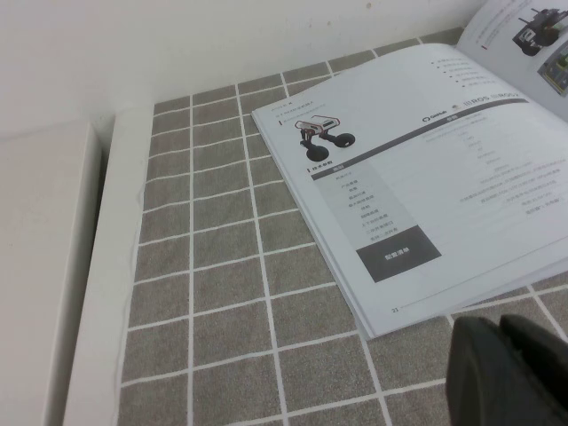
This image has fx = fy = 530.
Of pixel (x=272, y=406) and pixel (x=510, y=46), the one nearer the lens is pixel (x=272, y=406).
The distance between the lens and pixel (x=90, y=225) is 0.47 m.
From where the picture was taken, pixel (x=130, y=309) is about 0.36 m away.
